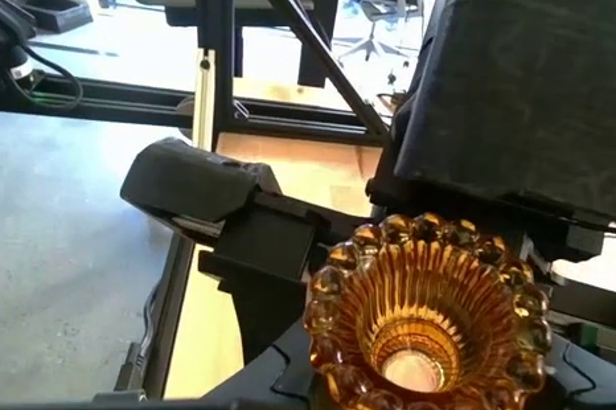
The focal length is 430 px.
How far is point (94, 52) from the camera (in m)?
2.457
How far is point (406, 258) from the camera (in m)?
0.071
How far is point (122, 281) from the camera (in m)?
1.360
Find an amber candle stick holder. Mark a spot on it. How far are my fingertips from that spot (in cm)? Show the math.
Where the fingertips would meet: at (413, 305), depth: about 10.9 cm
Amber candle stick holder: at (427, 326), depth: about 7.3 cm
Ahead = object depth - fingertip depth = 7.3 - 10.9 = -3.6 cm
Right of the fingertips: about -0.1 cm
Down from the fingertips: about -0.3 cm
Total distance = sqrt(ahead^2 + right^2 + down^2) = sqrt((-3.6)^2 + (-0.1)^2 + (-0.3)^2) = 3.6 cm
